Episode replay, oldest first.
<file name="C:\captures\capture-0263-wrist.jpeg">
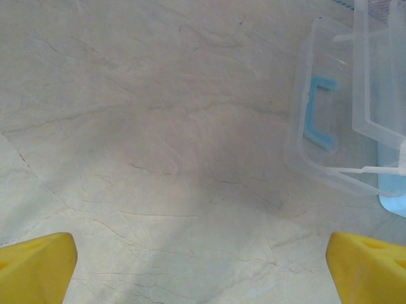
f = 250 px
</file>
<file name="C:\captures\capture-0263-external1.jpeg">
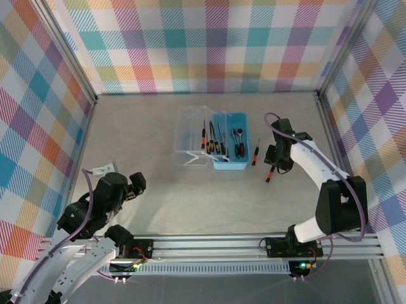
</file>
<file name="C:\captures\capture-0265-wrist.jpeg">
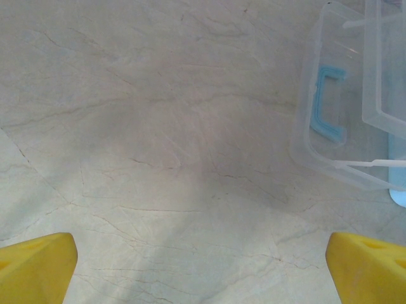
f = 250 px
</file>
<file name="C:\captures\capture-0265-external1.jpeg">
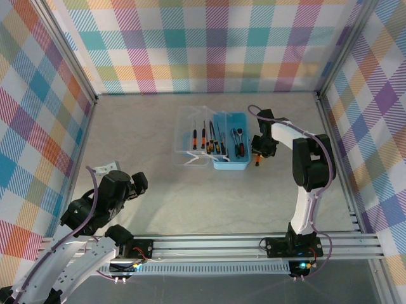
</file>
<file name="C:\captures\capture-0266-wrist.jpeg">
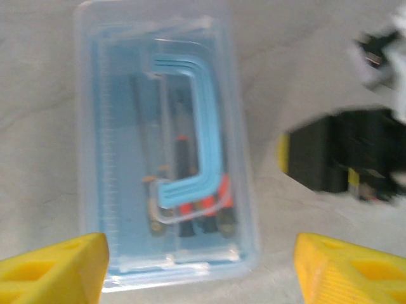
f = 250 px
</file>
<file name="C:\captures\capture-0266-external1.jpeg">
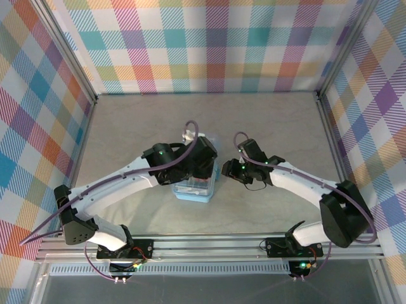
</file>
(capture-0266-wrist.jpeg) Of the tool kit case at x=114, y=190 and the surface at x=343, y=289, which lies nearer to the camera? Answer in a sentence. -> In the depth comparison of the tool kit case at x=114, y=190 and the surface at x=343, y=289, the closer one is the surface at x=343, y=289.
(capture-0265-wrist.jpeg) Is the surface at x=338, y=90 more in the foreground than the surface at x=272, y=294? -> nope
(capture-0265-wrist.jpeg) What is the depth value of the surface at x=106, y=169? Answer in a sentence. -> From the lens, the surface at x=106, y=169 is about 272 mm away.
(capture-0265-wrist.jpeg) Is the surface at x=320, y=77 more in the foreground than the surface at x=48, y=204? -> nope
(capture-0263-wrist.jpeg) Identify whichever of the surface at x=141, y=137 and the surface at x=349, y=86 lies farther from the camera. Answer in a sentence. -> Depth comparison of the surface at x=141, y=137 and the surface at x=349, y=86: the farther is the surface at x=349, y=86.
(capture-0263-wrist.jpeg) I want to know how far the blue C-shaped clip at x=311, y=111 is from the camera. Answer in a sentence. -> Seen from the camera, the blue C-shaped clip at x=311, y=111 lies at a depth of 393 mm.
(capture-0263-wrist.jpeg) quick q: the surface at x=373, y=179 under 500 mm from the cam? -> yep
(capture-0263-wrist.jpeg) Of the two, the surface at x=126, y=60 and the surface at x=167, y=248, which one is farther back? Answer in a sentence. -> Of the surface at x=126, y=60 and the surface at x=167, y=248, the more remote from the camera is the surface at x=126, y=60.
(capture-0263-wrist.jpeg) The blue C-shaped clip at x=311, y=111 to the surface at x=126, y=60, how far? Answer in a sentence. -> A straight line from the blue C-shaped clip at x=311, y=111 to the surface at x=126, y=60 would be 289 mm long.
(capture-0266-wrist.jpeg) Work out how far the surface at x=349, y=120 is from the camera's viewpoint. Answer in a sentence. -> The distance between the lens and the surface at x=349, y=120 is 175 mm.
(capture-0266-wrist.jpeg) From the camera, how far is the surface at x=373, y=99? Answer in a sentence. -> Relative to the camera, the surface at x=373, y=99 sits at a depth of 354 mm.
